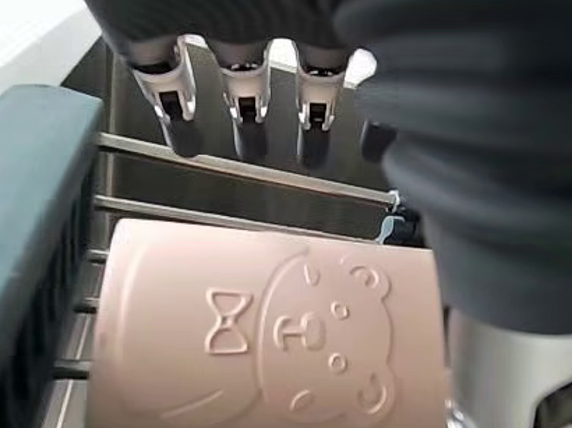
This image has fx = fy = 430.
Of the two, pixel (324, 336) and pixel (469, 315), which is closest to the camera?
It looks like pixel (469, 315) is nearer.
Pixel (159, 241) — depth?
That's 0.120 metres.
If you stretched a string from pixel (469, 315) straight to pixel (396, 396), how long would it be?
0.051 metres
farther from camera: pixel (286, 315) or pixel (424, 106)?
Pixel (286, 315), I'd say.
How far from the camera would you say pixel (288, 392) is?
The depth is 0.104 metres.
